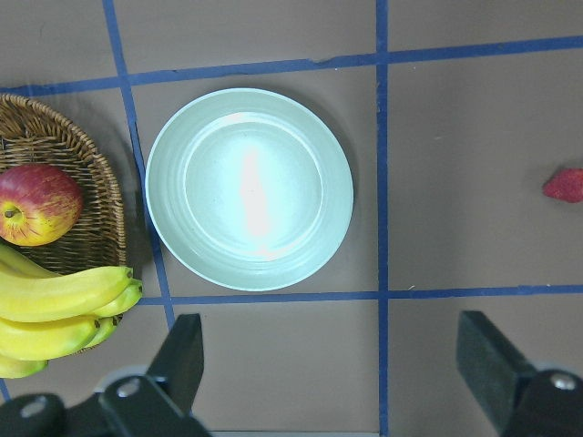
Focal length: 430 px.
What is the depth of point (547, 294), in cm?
43.6
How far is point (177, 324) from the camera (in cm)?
13.4
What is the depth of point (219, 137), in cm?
39.7
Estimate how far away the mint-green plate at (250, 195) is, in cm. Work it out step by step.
Physical span ≈ 19.3 cm
Opposite edges: (146, 189), (352, 189)
Apparent span = 352 - 146 = 206 px
Distance from the camera = focal length * physical span / apparent span = 430 * 19.3 / 206 = 40.3 cm
